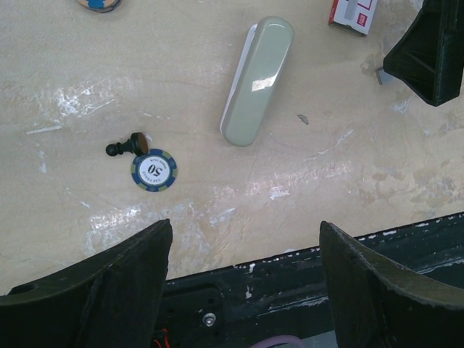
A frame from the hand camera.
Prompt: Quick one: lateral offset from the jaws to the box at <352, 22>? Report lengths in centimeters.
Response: 9.2 centimeters to the right

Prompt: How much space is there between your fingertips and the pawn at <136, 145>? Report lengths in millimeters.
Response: 154 millimeters

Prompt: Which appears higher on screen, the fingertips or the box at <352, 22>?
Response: the box at <352, 22>

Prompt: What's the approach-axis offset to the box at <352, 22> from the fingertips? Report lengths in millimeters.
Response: 216 millimeters

